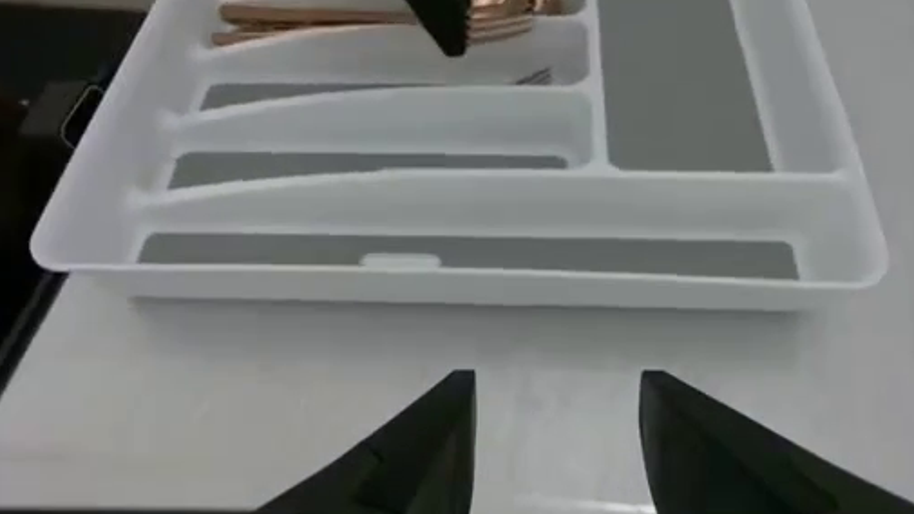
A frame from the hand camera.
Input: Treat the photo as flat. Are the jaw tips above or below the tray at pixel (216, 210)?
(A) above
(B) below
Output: (B)
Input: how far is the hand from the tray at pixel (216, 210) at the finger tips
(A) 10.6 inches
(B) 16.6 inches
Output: (A)
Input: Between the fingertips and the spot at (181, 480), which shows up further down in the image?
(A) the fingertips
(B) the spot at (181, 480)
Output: (B)
